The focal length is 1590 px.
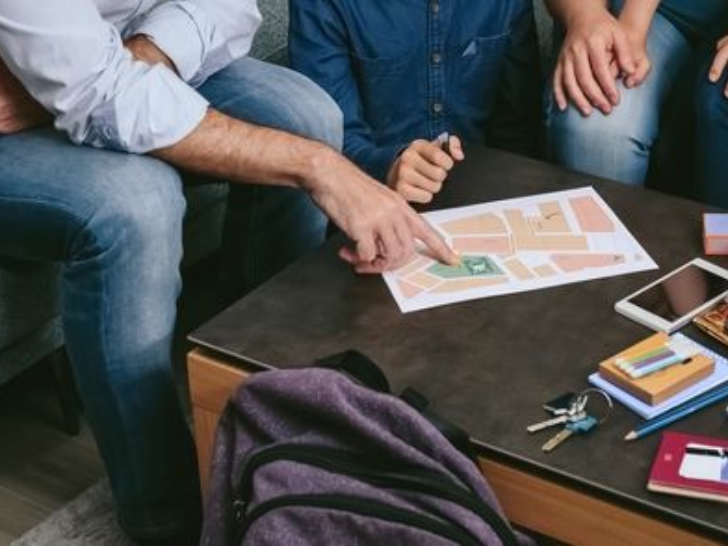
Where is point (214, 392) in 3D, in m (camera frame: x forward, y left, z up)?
(1.52, 0.14, -0.11)

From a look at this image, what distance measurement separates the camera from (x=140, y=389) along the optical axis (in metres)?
1.72

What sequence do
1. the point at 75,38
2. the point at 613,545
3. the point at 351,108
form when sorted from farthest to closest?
1. the point at 351,108
2. the point at 75,38
3. the point at 613,545

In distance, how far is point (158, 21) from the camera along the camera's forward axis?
6.24 ft

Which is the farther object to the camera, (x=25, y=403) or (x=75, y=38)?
(x=25, y=403)

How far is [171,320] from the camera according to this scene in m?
1.73

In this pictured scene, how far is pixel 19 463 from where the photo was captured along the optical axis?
6.65 ft

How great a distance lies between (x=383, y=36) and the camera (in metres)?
2.05

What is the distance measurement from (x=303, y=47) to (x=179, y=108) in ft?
1.21

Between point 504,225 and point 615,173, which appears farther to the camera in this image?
point 615,173

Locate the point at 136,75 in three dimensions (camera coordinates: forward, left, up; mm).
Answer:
(1698, 239, 209)

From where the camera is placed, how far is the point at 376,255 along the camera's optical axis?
1612 millimetres

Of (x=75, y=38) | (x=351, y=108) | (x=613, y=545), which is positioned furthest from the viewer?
(x=351, y=108)

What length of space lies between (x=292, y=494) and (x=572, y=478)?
9.1 inches

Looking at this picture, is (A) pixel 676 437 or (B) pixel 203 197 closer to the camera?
(A) pixel 676 437

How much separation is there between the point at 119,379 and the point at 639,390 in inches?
24.0

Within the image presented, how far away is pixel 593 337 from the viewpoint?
1475mm

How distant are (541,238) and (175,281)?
0.40 metres

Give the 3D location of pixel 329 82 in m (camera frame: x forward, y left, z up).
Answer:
(2.06, 0.04, 0.25)

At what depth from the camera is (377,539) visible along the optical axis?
4.19ft

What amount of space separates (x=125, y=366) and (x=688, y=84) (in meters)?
0.89

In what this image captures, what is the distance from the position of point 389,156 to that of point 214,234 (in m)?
0.36

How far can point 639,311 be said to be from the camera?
150 cm
